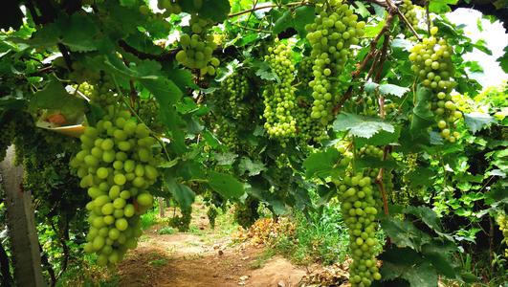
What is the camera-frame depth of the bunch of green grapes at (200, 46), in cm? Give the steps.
Edges: (199, 17), (199, 76)
True span across the line of sight ~ 17.1 cm
Span in pixels = 76 - 17 = 59 px
Focal length ~ 380 px
Distance from the camera = focal length * true span / span in pixels = 380 * 17.1 / 59 = 110.1 cm
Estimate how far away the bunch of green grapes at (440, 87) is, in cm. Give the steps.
Edges: (417, 41), (457, 137)
True span across the line of sight ~ 32.9 cm
Span in pixels = sqrt((457 - 417)**2 + (137 - 41)**2) = 104 px
Distance from the camera = focal length * true span / span in pixels = 380 * 32.9 / 104 = 120.2 cm
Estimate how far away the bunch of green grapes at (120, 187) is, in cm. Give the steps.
Edges: (110, 112), (120, 259)
True span across the line of sight ~ 33.8 cm
Span in pixels = sqrt((120 - 110)**2 + (259 - 112)**2) = 147 px
Distance from the camera = focal length * true span / span in pixels = 380 * 33.8 / 147 = 87.4 cm
